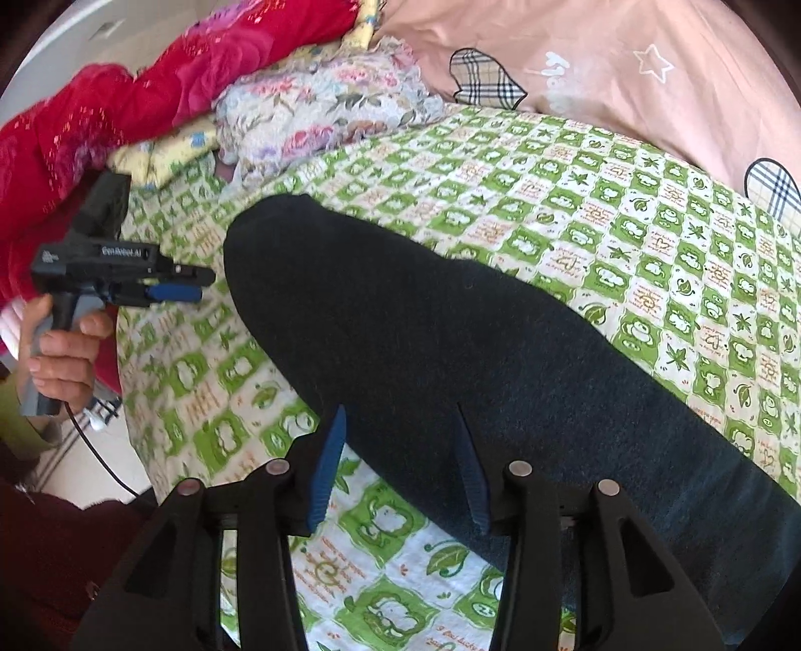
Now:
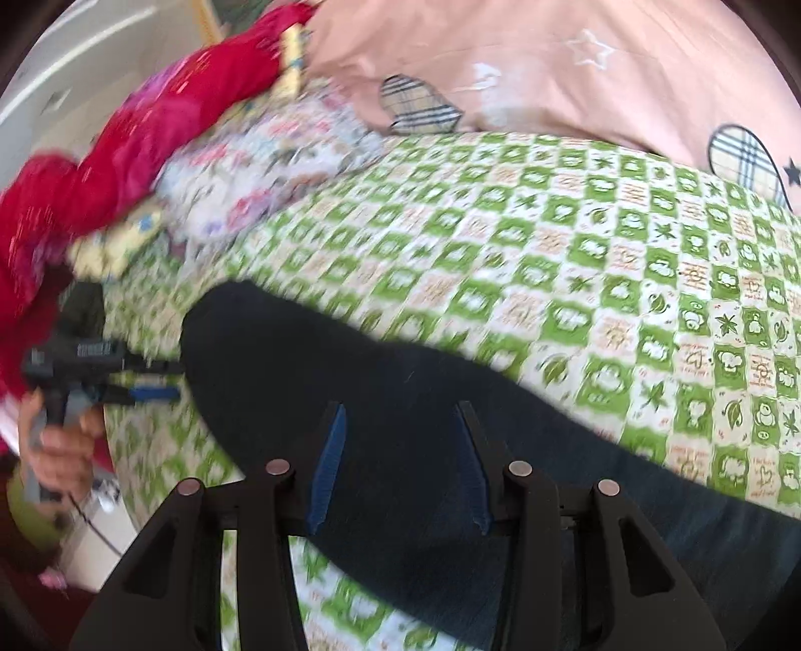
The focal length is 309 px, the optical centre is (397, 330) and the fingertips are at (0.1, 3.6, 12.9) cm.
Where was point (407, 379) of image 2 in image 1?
[468, 287]
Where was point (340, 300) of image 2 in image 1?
[396, 226]
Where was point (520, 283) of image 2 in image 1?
[568, 240]
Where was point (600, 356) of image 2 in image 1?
[634, 313]
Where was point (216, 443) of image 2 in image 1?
[248, 338]
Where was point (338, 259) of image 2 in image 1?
[395, 194]
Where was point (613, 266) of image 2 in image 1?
[649, 247]
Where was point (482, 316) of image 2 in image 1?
[532, 259]
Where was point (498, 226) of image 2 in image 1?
[551, 192]
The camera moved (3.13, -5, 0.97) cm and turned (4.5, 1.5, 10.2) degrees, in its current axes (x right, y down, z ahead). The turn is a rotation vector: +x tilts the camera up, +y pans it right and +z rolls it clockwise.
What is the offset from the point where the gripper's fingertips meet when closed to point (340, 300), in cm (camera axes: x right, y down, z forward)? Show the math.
Same point in image 1: (396, 226)
Lens distortion: too large to triangulate
Depth ≈ 30.7 cm
Right of the camera = (x − centre x) × depth ÷ focal length = (340 − 397) × 30.7 ÷ 309 = -5.7 cm
Down from the camera = (y − centre y) × depth ÷ focal length = (300 − 330) × 30.7 ÷ 309 = -3.0 cm
From the fingertips = (right, down, depth) − fingertips = (-5.7, -3.0, 30.7) − (0.1, 3.6, 12.9) = (-5.8, -6.6, 17.8) cm
Between the fingers? no
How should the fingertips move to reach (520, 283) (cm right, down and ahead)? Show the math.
Same point in image 1: (568, 240)
Lens distortion: too large to triangulate
Depth ≈ 25.1 cm
Right of the camera ≈ 10.8 cm
Down from the camera ≈ -4.1 cm
From the fingertips = (right, down, depth) − fingertips = (10.8, -4.1, 25.1) − (0.1, 3.6, 12.9) = (10.7, -7.7, 12.2) cm
Between the fingers? no
